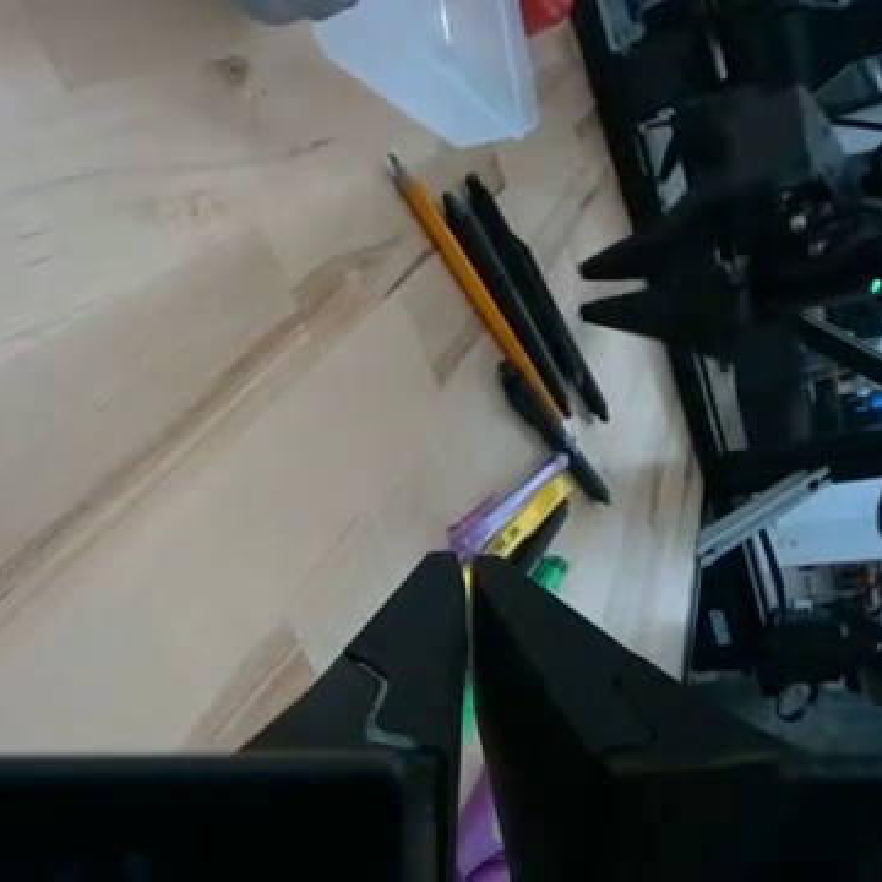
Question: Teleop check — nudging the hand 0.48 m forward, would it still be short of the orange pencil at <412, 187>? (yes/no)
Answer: no

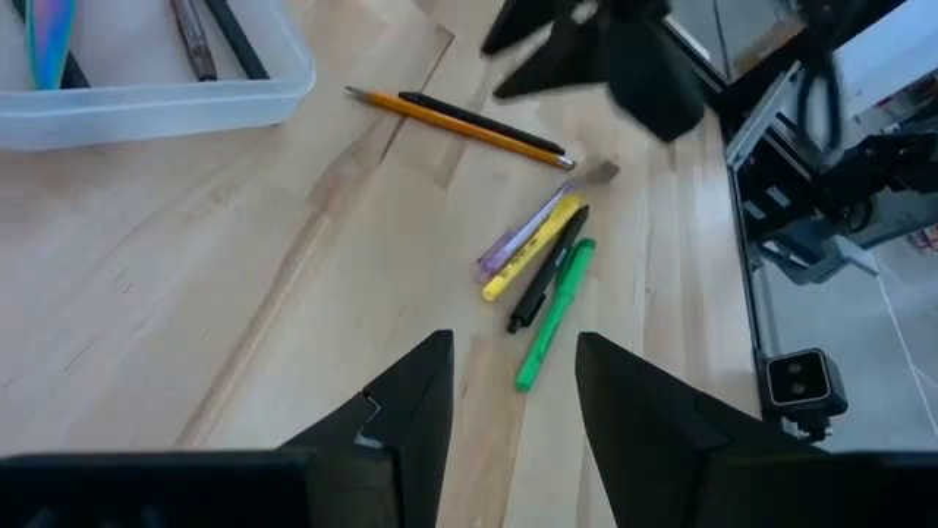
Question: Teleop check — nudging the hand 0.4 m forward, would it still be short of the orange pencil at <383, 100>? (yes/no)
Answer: no

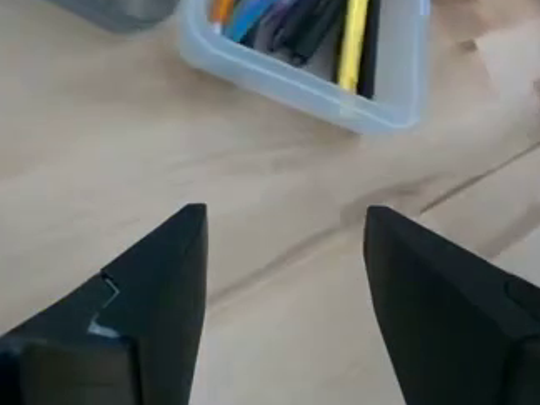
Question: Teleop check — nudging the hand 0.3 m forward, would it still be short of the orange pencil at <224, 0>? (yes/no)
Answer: no

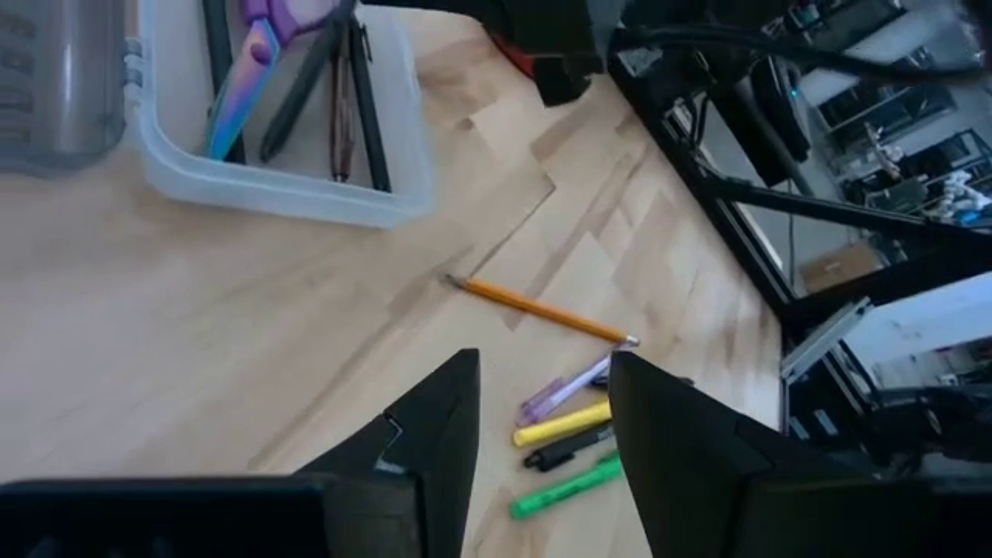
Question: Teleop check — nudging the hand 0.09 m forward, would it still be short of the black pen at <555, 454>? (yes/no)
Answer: yes

